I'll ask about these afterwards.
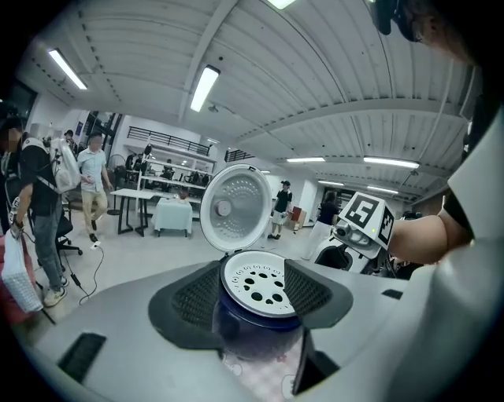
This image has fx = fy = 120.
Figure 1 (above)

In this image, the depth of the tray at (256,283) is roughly 1 ft.
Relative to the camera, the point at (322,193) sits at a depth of 17 ft.
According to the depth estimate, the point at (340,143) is 8 ft from the camera.
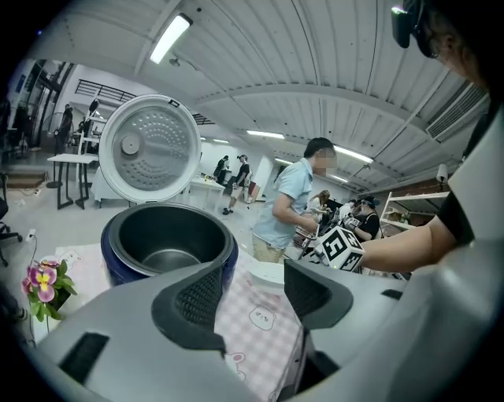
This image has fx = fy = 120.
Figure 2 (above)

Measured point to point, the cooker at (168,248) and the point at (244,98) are 11 ft apart.
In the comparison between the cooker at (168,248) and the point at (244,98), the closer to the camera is the cooker at (168,248).
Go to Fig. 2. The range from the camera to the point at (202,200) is 11 ft.
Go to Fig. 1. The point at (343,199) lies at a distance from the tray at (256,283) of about 20 ft.
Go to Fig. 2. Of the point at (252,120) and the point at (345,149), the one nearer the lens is the point at (345,149).
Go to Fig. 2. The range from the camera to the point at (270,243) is 3 ft.
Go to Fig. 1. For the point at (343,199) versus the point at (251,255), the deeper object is the point at (343,199).
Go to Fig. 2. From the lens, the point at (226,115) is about 11 ft away.
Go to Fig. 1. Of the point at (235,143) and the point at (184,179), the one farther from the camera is the point at (235,143).
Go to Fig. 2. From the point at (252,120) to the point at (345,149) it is 9 ft.
